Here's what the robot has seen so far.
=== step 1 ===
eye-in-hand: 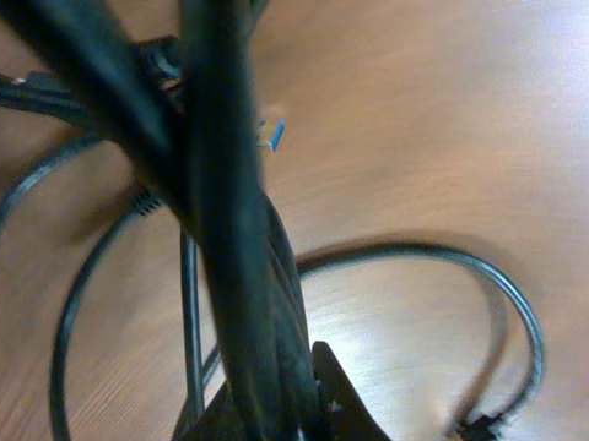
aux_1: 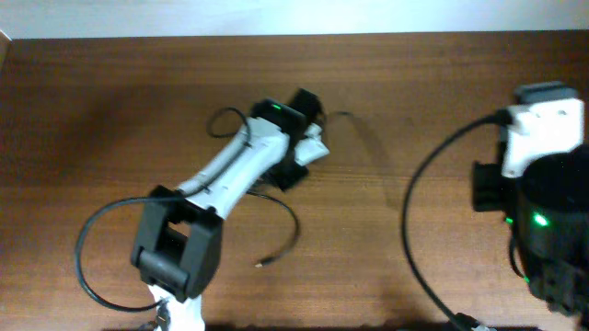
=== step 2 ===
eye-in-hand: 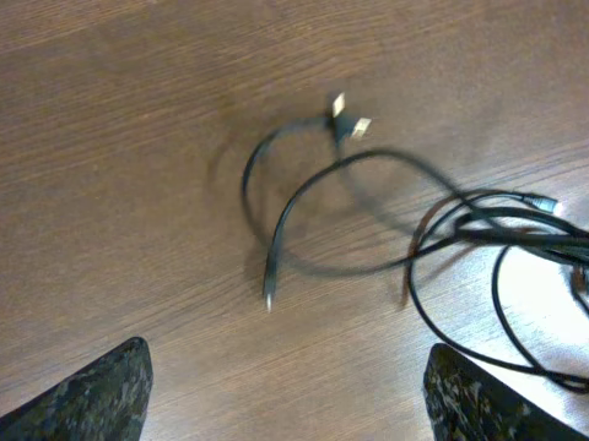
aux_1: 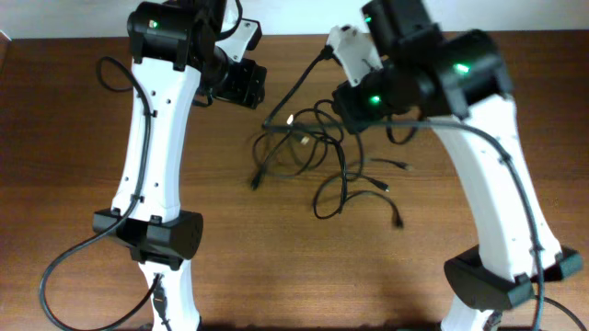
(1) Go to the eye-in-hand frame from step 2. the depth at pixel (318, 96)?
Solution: Somewhere near 36.4 cm.
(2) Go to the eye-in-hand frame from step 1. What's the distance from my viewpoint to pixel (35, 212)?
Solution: The depth is 16.5 cm.
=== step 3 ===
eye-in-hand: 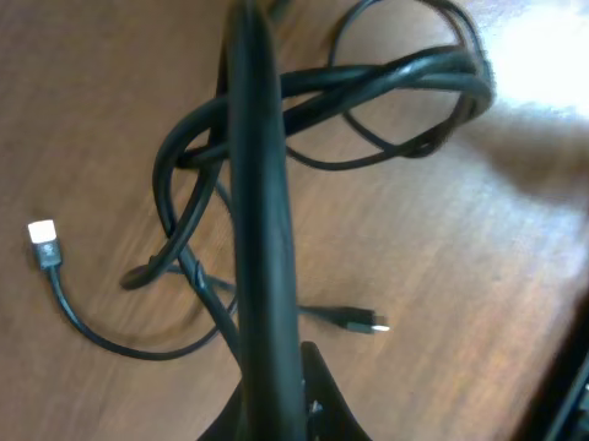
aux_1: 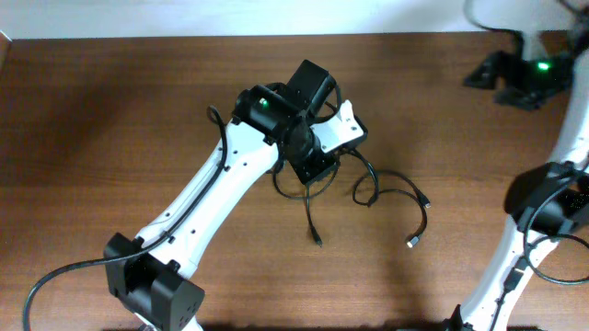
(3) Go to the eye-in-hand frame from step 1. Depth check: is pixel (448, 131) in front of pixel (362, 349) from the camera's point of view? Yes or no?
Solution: yes
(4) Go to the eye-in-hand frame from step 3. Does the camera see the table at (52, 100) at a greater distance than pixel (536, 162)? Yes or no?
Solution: no
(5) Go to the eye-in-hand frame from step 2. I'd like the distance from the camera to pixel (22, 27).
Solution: I'd say 32.7 cm.
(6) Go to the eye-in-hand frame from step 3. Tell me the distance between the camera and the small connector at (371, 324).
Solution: Somewhere near 30.9 cm.
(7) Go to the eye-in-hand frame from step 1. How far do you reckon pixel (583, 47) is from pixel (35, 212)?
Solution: Estimated: 21.7 cm.
